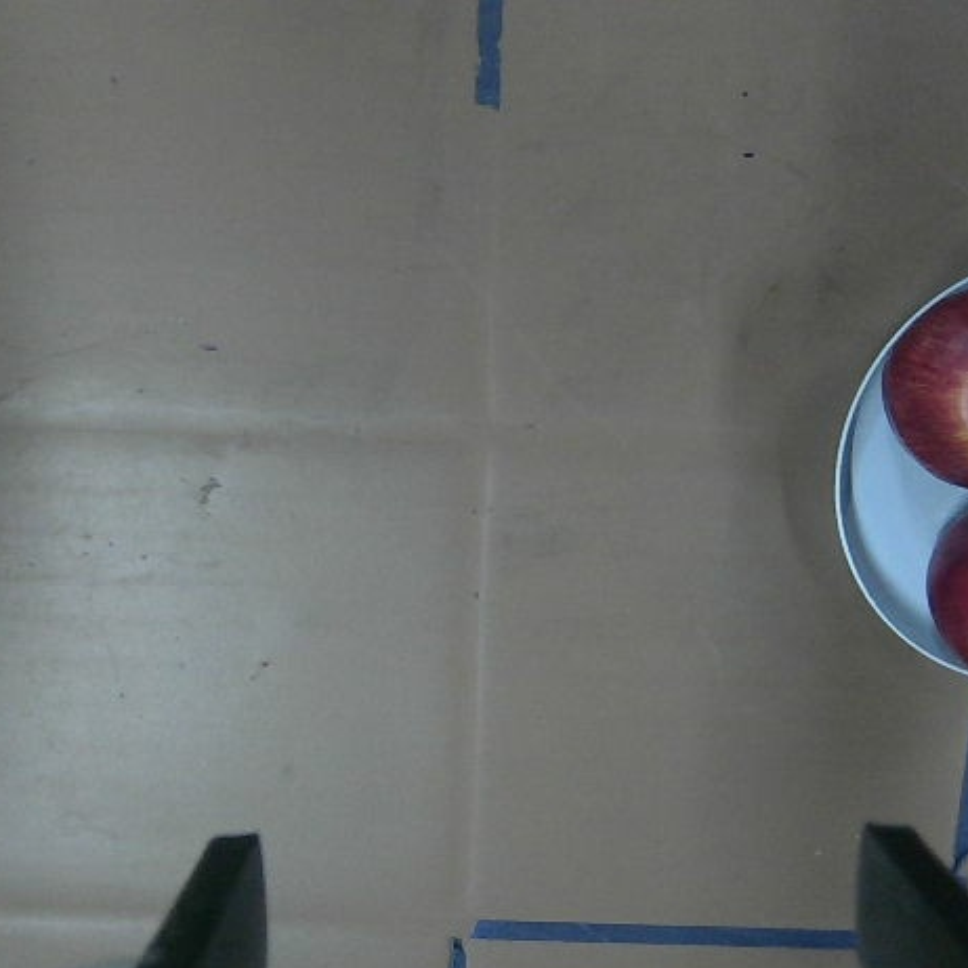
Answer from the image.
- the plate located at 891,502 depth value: 16.2 inches
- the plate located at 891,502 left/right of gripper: Right
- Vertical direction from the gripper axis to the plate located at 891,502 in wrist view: Up
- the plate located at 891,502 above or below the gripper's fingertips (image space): Above
